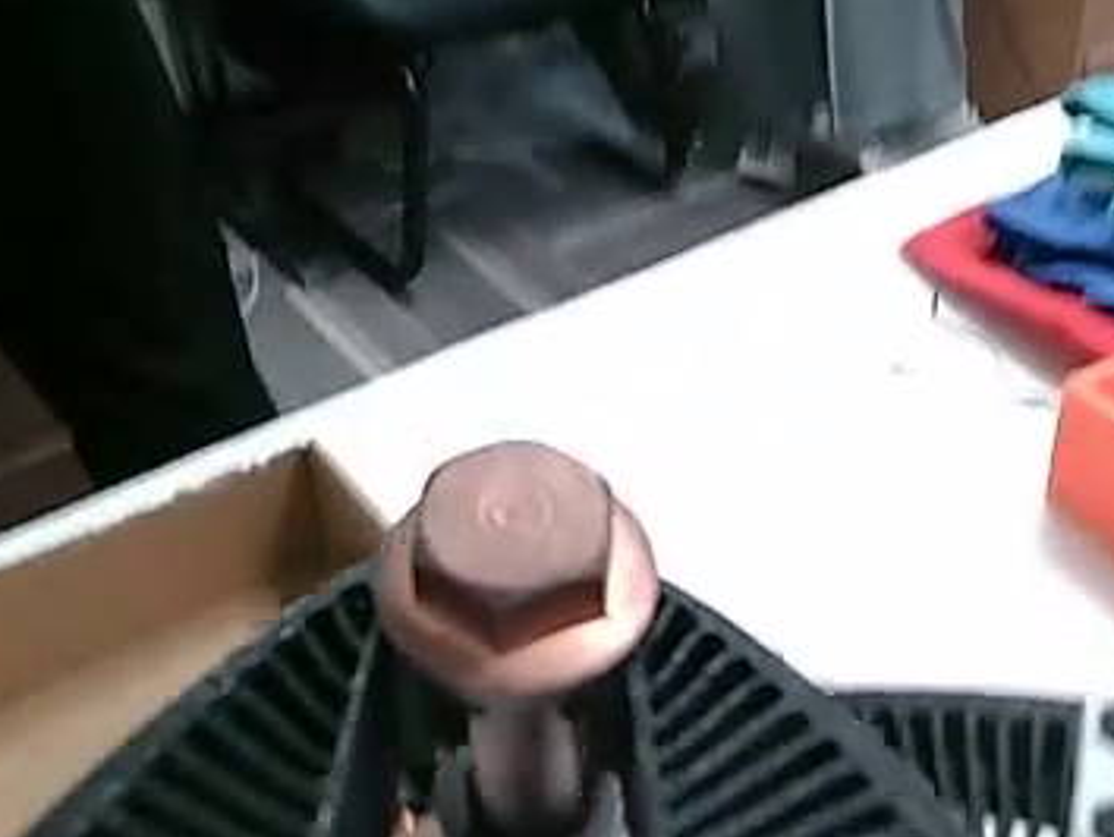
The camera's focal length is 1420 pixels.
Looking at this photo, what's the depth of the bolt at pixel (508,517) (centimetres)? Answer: It's 11.7 centimetres away.
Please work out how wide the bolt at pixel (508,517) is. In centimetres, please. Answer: It's about 1.6 centimetres across.
